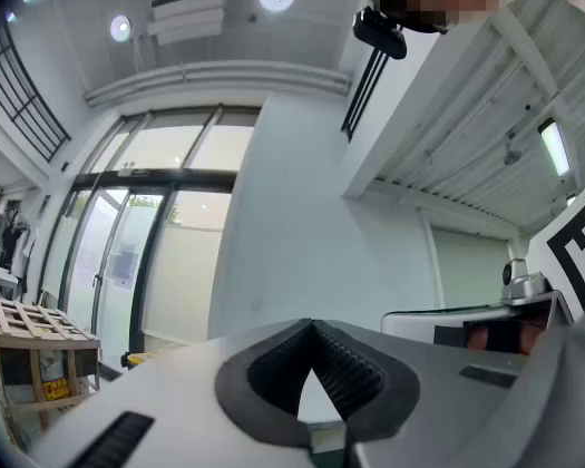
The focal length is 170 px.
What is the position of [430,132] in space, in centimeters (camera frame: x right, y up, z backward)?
(124.6, 96.2, -111.5)

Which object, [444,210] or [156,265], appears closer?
[156,265]

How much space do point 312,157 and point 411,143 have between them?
113.1 cm

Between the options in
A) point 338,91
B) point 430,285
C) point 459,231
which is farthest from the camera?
point 338,91

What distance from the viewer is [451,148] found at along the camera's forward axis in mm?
1167

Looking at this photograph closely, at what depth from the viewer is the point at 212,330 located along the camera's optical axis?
3.793 ft

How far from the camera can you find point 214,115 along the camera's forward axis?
2.549 m

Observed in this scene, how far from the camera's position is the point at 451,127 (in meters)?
0.983

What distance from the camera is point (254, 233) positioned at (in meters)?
1.516

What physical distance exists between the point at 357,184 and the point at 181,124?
3235 millimetres

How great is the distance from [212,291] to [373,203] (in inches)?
73.84

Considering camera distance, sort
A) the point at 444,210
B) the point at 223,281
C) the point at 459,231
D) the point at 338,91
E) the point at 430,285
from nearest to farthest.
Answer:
the point at 223,281 → the point at 430,285 → the point at 444,210 → the point at 459,231 → the point at 338,91

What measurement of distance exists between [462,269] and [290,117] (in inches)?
140.81

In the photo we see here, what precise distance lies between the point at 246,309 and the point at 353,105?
2.800 meters

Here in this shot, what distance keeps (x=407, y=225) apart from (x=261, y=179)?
177.6 cm

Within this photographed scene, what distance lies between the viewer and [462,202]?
1.897m

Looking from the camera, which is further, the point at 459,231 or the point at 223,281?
the point at 459,231

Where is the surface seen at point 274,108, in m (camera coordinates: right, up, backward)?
(-0.320, 1.994, -2.338)

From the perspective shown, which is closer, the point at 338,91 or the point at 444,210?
the point at 444,210

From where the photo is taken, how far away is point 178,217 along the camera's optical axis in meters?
1.847

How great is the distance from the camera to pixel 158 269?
5.241ft

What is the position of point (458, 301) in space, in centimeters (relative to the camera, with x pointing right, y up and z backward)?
(231.0, -95.5, -161.2)

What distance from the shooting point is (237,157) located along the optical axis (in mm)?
2274
